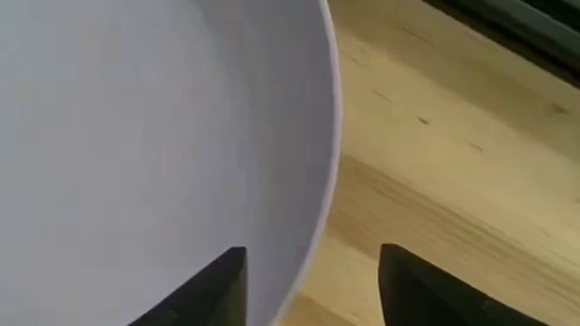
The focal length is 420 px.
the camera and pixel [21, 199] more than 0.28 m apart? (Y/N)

N

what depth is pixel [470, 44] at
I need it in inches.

Close to 6.8 in.

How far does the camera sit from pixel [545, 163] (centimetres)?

I'd estimate 17.1 cm.

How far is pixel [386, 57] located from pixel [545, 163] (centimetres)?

Roughly 7.7 cm.

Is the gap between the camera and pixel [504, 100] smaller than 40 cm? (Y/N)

Y

